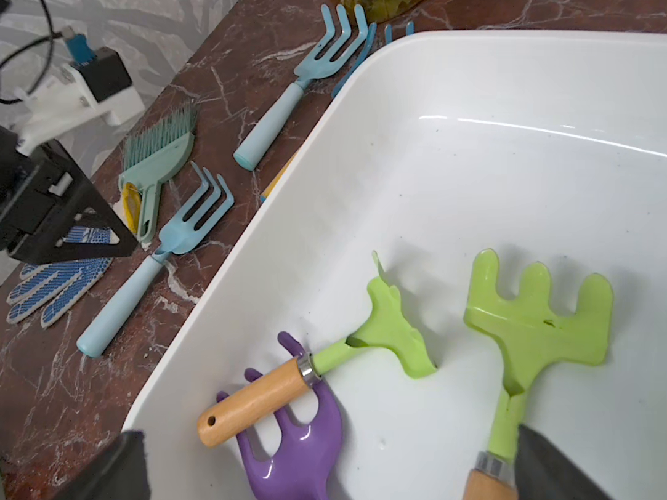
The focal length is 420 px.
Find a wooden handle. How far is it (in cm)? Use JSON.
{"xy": [279, 387], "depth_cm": 26.8}
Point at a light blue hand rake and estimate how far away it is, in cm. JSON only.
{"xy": [180, 235], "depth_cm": 43.1}
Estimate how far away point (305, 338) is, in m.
0.307
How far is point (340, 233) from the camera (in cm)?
33.1
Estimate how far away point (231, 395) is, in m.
0.298
